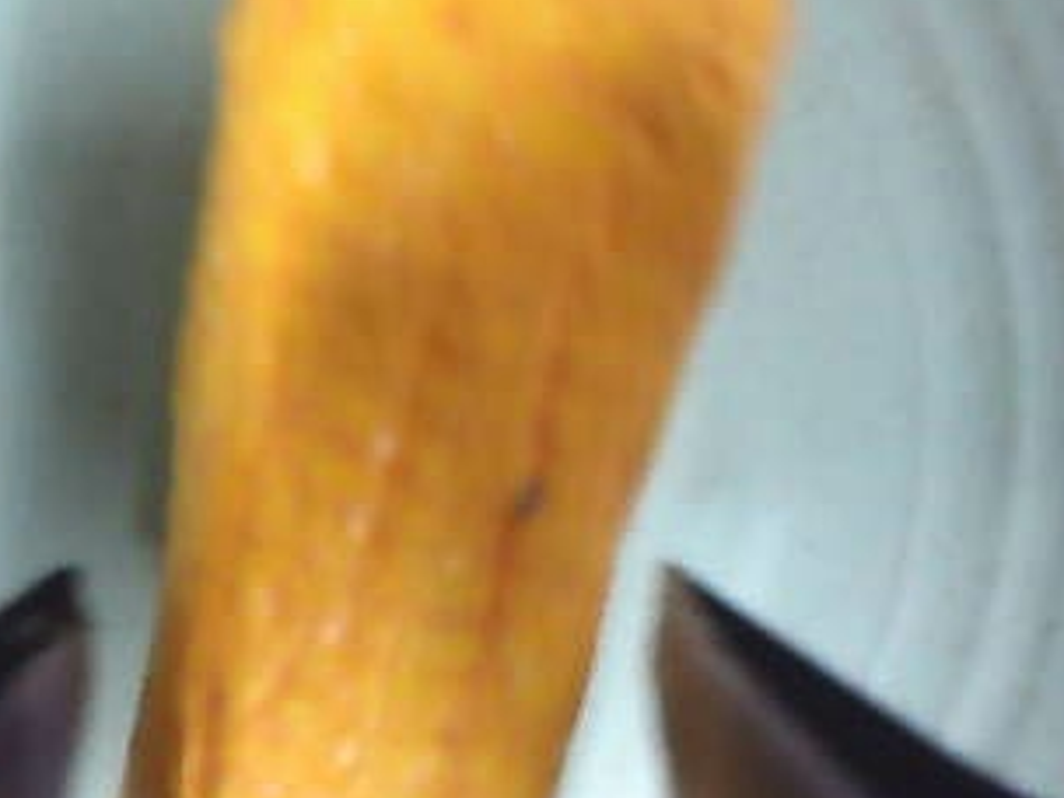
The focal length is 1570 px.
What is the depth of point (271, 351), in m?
0.11
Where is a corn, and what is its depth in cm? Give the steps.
Position in the image: (453, 453)
Endpoints: (174, 403), (625, 531)
Span in pixels = sqrt((625 - 174)^2 + (531 - 403)^2) = 469 px
Physical span ≈ 3.5 cm
Distance = focal length * physical span / span in pixels = 1570 * 3.5 / 469 = 11.7 cm
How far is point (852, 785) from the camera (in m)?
0.10
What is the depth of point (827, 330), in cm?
14.9
